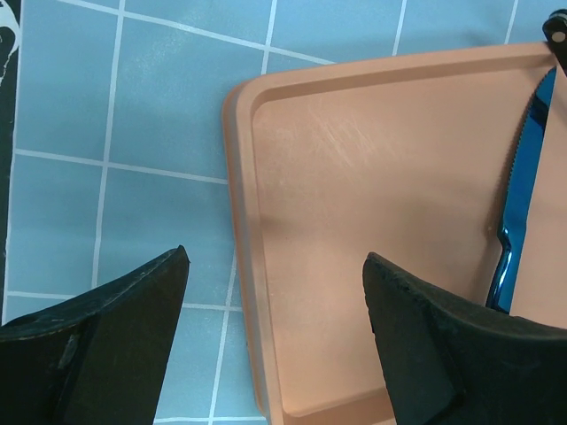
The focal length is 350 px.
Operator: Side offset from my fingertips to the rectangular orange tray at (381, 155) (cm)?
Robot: right by 6.6 centimetres
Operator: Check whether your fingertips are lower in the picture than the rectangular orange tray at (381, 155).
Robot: yes
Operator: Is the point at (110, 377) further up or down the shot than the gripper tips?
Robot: down
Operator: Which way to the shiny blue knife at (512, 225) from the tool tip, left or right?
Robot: right
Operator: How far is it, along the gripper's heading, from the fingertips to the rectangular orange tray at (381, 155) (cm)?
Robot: 8.6 centimetres
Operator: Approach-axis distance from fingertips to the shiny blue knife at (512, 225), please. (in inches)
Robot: 2.7 inches
